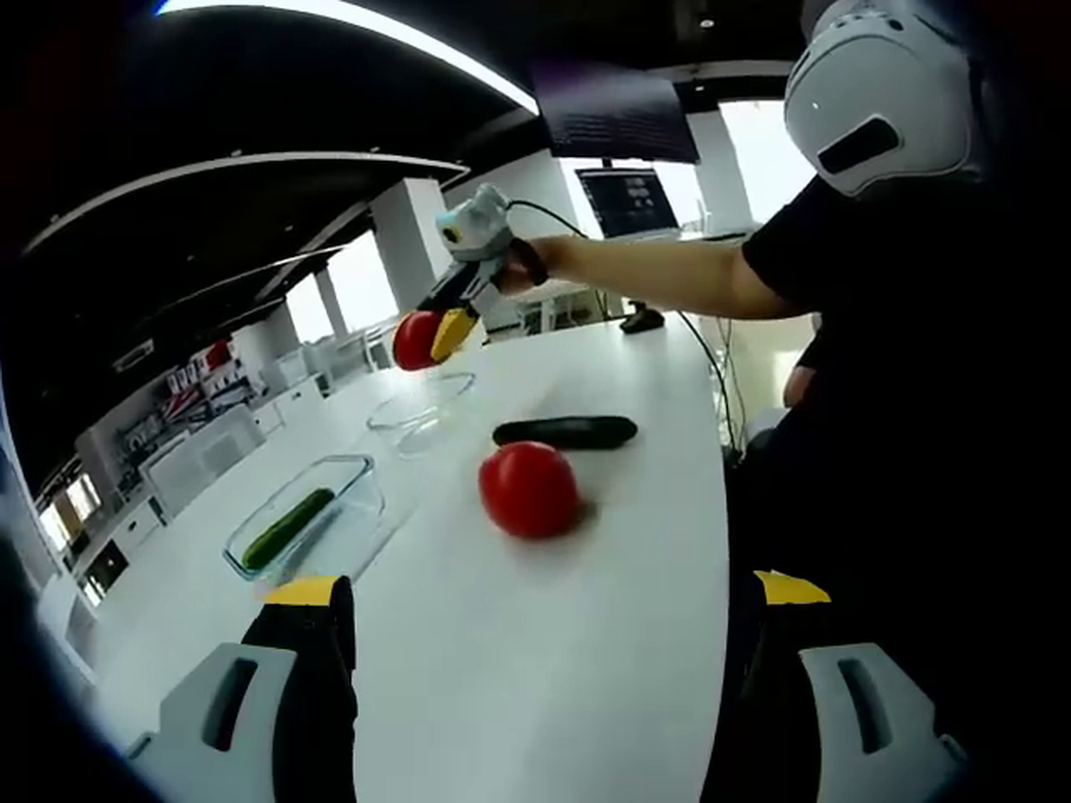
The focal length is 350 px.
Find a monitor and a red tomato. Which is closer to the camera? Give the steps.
Monitor: at (630, 201), depth ≈ 87.4 cm
Red tomato: at (529, 494), depth ≈ 23.4 cm
Depths: 23.4 < 87.4
Closer to the camera: red tomato
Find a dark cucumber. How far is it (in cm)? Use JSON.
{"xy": [280, 534], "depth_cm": 27.4}
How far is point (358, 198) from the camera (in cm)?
366.2
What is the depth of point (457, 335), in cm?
34.0
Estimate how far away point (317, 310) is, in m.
5.276
